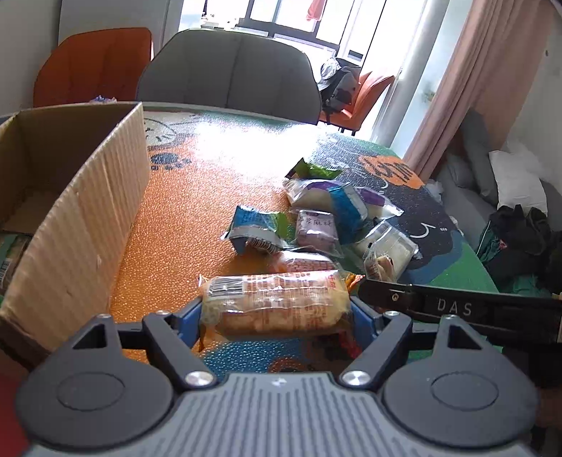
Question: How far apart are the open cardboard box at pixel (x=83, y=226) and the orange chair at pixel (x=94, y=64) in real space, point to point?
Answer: 88.8 cm.

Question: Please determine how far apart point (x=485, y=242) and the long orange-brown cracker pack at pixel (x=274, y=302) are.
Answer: 168.3 cm.

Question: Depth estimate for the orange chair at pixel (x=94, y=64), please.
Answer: 59.0 cm.

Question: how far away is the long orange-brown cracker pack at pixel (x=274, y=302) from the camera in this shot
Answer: 12.4 cm.

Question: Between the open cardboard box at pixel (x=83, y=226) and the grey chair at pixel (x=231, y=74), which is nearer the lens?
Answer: The open cardboard box.

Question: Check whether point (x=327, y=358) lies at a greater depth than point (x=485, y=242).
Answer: Nope.

